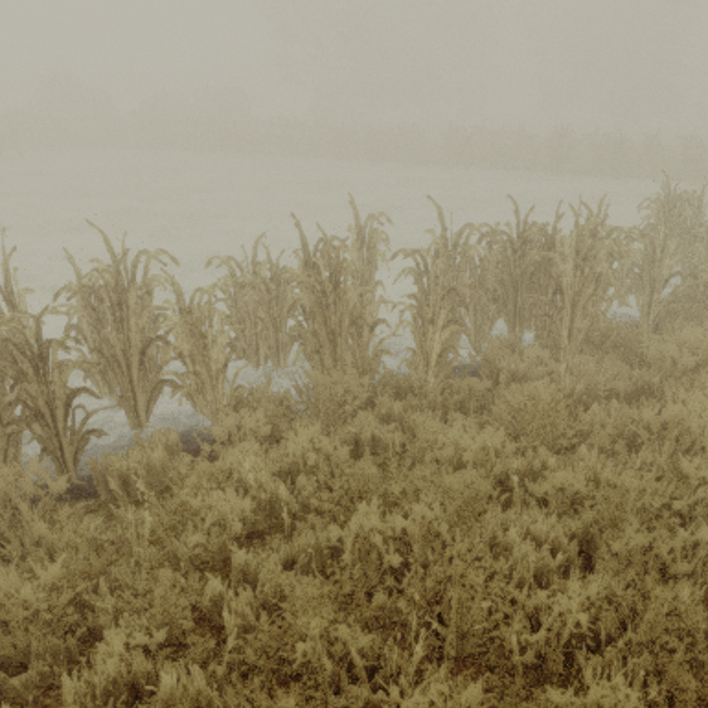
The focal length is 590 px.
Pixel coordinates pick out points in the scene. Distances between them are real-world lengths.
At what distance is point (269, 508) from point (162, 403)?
2806 mm

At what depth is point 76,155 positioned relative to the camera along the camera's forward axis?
3063 centimetres

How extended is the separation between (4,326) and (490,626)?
445 centimetres

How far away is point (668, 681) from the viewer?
2.96 m

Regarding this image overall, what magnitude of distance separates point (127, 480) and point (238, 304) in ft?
9.90

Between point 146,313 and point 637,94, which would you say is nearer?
point 146,313

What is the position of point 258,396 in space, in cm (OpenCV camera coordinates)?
(-92, 43, 611)

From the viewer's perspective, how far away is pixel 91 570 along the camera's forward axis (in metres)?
3.95

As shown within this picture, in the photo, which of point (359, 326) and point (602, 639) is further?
point (359, 326)

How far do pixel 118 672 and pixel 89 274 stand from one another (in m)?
3.92

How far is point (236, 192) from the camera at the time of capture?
873 inches

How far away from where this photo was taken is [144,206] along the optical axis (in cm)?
1971

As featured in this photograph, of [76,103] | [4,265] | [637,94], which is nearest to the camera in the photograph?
[4,265]

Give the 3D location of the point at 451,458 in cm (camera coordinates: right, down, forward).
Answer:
(88, 93, 509)

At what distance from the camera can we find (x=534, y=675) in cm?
330

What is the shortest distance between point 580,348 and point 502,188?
17.5 meters

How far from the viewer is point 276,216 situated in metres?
18.7

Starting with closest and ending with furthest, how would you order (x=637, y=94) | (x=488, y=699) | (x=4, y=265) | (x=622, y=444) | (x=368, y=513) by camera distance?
(x=488, y=699) < (x=368, y=513) < (x=622, y=444) < (x=4, y=265) < (x=637, y=94)

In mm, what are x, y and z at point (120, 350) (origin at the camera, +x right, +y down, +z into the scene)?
(-2171, -27, 5935)

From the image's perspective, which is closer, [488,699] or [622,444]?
[488,699]
